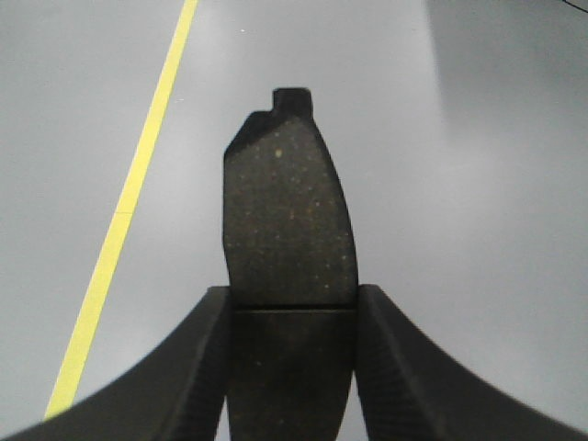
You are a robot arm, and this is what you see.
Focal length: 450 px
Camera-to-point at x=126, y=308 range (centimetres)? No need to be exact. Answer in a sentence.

The camera is 107cm from the point at x=126, y=308.

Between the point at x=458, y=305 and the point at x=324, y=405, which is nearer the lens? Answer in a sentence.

The closer one is the point at x=324, y=405.

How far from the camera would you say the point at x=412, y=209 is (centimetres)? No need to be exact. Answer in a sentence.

That's 108cm.

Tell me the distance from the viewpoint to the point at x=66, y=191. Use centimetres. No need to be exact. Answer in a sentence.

I'd say 108cm.

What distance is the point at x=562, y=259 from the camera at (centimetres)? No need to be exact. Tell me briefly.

Maybe 106cm.

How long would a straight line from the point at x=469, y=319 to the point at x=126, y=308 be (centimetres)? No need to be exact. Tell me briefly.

Looks like 80cm.

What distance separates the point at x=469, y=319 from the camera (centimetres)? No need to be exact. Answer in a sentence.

The point at x=469, y=319 sits about 105cm away.

